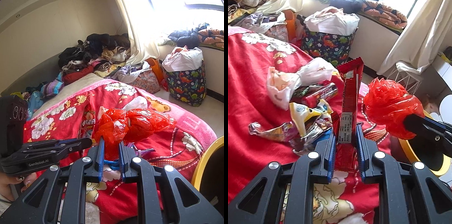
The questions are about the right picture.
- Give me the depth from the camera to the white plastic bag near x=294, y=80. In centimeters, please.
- Around 24.3 centimeters.
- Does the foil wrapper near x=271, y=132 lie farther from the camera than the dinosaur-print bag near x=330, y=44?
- No
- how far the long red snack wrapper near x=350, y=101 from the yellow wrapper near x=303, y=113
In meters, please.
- Close to 0.113 meters.
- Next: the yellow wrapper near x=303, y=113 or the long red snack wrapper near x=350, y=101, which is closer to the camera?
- The long red snack wrapper, it seems.
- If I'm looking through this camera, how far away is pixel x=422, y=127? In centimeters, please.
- Roughly 10.7 centimeters.
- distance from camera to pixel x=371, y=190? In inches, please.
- Looks like 7.6 inches.
